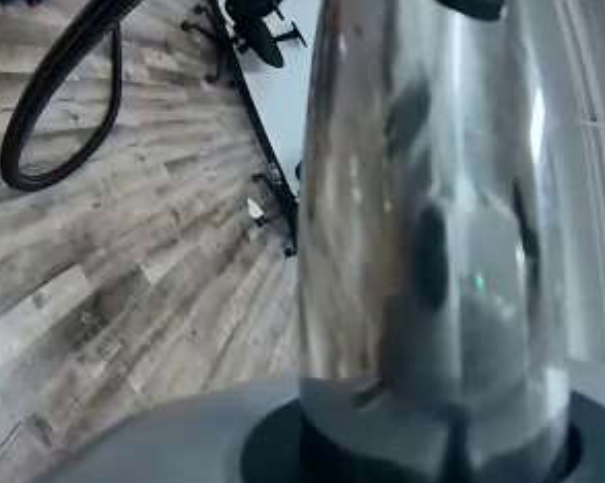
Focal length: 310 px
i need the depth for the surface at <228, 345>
56.8 inches
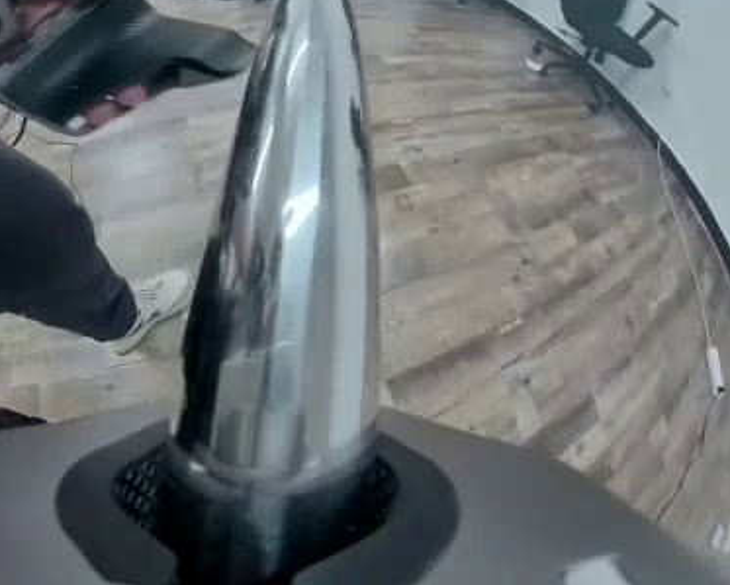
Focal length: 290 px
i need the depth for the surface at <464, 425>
27.8 inches
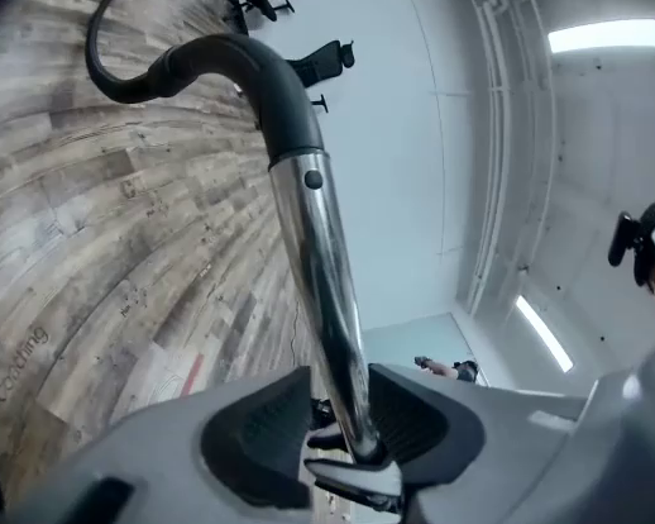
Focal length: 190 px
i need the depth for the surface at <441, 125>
77.6 inches
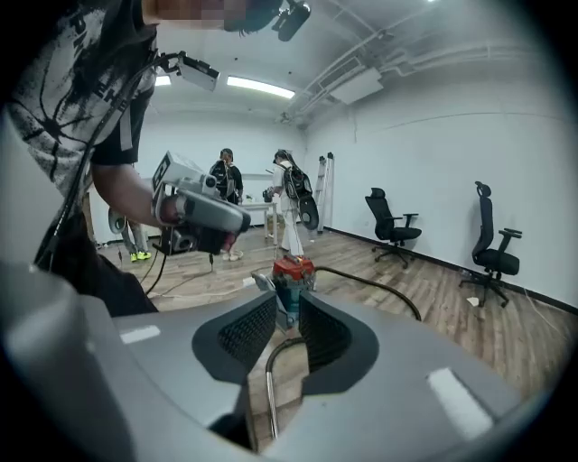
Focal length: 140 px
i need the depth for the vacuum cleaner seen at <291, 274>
30.0 inches
